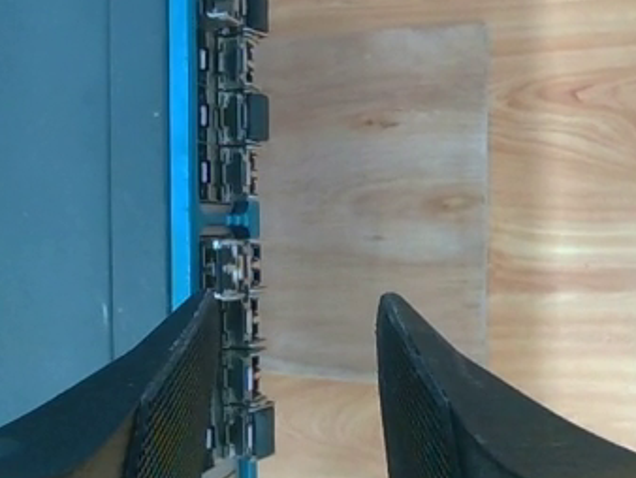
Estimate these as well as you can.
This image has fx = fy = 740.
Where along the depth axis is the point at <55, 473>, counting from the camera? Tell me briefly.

About 2.5 in from the camera.

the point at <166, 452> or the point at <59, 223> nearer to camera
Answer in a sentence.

The point at <166, 452> is nearer the lens.

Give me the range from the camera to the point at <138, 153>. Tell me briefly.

Roughly 6.7 in.

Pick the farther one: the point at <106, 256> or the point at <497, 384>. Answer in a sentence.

The point at <106, 256> sits farther back.

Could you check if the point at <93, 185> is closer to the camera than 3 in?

nope

